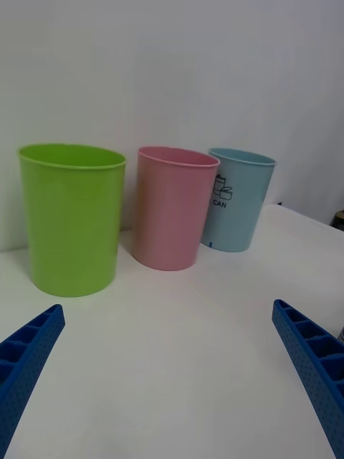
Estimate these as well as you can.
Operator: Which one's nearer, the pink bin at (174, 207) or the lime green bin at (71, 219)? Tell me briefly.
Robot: Closer: the lime green bin
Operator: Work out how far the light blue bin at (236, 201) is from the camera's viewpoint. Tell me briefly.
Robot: About 60.2 cm.
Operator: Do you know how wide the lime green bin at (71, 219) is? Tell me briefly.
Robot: 13.6 cm, roughly.
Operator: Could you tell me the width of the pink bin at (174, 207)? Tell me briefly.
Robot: Looks like 13.7 cm.
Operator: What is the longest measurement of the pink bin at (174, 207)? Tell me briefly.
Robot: I make the pink bin at (174, 207) about 26.0 cm.
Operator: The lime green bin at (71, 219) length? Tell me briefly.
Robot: I make the lime green bin at (71, 219) about 25.8 cm.
